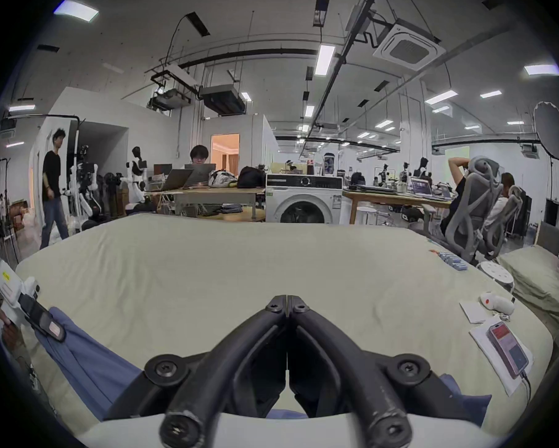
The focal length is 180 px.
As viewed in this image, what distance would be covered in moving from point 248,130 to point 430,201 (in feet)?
19.514

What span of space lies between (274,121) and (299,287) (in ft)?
28.617

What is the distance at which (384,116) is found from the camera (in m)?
5.745

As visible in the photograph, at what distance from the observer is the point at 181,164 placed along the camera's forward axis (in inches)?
206.24

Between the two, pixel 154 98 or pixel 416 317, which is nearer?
pixel 416 317

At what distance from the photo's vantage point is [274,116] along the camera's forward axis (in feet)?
24.378

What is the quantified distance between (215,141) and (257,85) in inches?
126.66

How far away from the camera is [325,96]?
477.0 cm

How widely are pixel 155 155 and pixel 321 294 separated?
19.601ft

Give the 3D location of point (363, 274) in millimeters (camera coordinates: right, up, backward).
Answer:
(240, -145, -455)

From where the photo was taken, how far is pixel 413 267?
0.463 meters

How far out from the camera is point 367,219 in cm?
214.8

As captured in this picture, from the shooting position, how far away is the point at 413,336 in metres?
0.215

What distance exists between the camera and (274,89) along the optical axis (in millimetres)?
6384

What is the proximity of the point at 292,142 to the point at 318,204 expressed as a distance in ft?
23.776

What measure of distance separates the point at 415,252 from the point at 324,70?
4.351 m

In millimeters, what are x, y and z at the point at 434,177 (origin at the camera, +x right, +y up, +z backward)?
(5607, 1659, -4538)

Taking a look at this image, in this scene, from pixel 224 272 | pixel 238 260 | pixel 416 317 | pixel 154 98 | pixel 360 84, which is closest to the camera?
pixel 416 317

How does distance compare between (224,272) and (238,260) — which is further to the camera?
(238,260)

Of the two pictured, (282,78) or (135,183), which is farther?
(282,78)

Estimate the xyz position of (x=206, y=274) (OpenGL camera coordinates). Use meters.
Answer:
(-0.203, -0.138, -0.445)

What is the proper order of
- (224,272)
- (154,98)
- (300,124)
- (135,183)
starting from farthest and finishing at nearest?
1. (300,124)
2. (154,98)
3. (135,183)
4. (224,272)

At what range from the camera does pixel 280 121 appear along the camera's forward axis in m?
7.493
